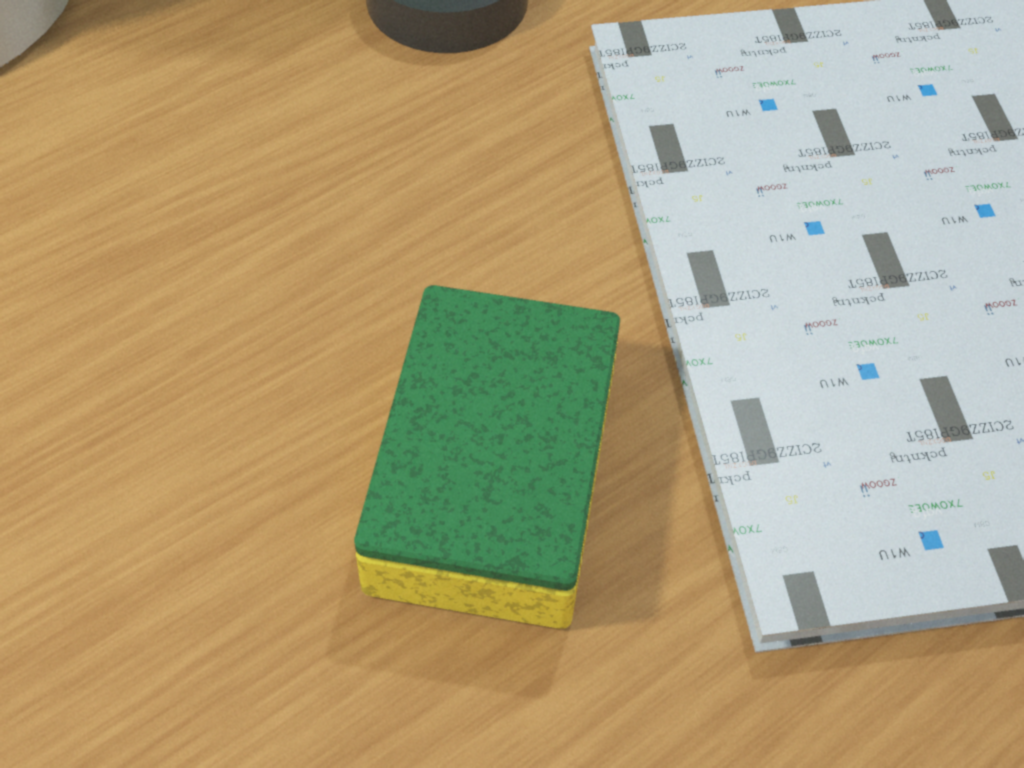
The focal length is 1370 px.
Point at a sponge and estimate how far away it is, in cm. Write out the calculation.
Pixel: (490, 457)
Opposite edges: (457, 610), (510, 296)
Span in the image = sqrt((510 - 457)**2 + (610 - 296)**2) = 318 px
True span ~ 9.3 cm
Distance = focal length * true span / span in the image = 1370 * 9.3 / 318 = 40.1 cm
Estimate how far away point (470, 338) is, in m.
0.392
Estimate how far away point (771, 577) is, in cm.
36.9
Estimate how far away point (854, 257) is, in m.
0.437
